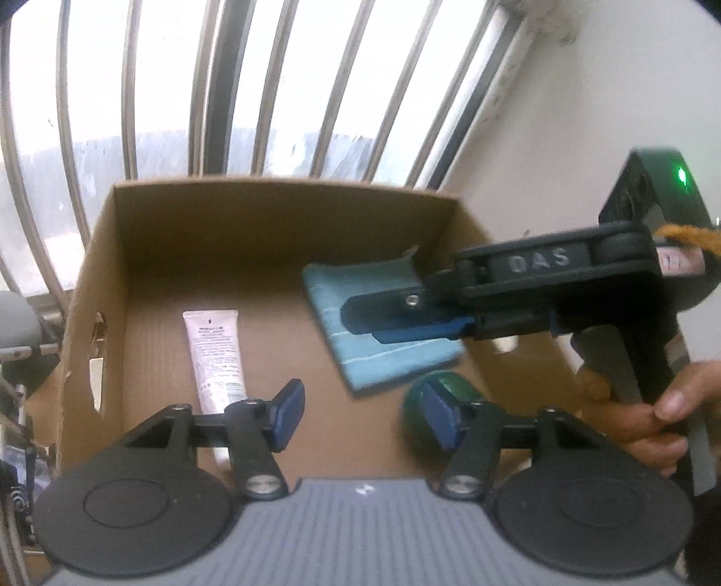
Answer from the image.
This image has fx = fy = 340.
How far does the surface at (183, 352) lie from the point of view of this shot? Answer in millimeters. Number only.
264
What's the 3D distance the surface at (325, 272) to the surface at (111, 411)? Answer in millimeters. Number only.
257
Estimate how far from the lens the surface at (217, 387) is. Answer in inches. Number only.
9.4
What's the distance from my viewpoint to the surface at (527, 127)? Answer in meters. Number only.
0.693
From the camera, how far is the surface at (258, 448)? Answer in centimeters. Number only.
7.4
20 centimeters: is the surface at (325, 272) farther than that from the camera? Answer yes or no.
yes
